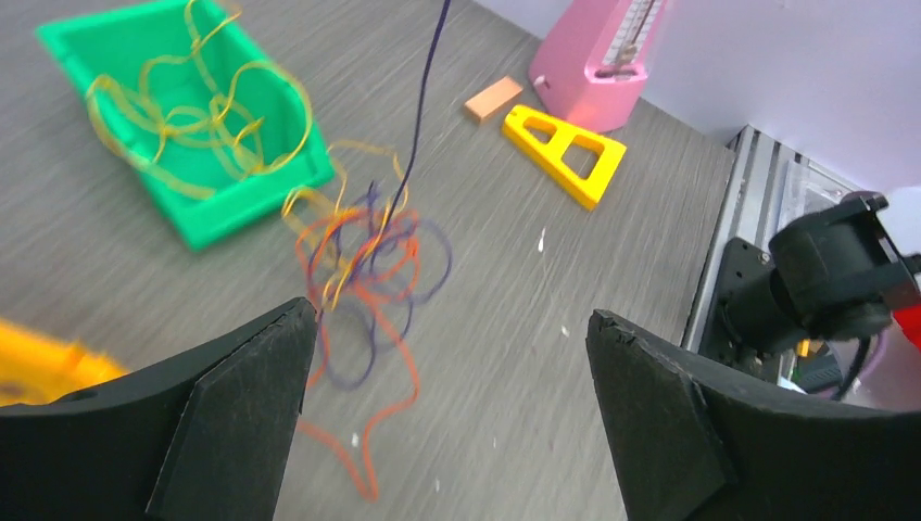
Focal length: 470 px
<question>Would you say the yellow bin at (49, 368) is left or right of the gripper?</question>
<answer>left</answer>
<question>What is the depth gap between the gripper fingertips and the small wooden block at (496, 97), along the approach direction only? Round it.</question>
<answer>37 cm</answer>
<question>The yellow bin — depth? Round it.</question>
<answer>23 cm</answer>
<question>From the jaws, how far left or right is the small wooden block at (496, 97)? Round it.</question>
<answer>4 cm right</answer>
